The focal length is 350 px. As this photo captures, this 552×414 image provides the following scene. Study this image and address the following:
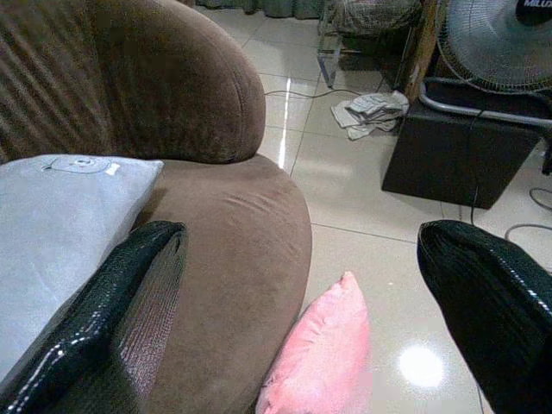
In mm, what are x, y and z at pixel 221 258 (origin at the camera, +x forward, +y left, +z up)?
(550, 84, -84)

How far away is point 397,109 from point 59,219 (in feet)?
4.462

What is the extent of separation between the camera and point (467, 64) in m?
0.996

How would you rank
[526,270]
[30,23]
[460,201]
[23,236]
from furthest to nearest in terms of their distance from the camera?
[460,201]
[30,23]
[23,236]
[526,270]

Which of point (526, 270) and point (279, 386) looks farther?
point (279, 386)

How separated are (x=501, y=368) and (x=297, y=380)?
44.8cm

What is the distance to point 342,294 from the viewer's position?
574 mm

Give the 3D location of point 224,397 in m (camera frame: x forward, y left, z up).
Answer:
(0.447, 0.064, -0.244)

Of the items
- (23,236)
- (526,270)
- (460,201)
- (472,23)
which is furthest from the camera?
(460,201)

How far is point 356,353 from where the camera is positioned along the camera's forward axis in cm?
52.8

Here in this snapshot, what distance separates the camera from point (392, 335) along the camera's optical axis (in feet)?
2.870

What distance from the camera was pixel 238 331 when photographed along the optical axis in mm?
485

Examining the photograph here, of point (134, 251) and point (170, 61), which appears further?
point (170, 61)

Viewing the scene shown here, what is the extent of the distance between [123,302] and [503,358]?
0.074 meters

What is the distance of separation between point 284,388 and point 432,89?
1.014 meters

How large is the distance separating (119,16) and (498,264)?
0.746 metres

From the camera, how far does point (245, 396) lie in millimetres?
460

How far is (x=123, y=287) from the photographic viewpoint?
0.065m

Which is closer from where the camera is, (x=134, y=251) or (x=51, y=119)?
(x=134, y=251)

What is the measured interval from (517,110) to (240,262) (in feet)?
3.119

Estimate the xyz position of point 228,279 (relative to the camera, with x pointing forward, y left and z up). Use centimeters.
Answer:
(52.9, 7.0, -11.2)

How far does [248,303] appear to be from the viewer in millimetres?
513

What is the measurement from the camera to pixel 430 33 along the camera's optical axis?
4.485ft
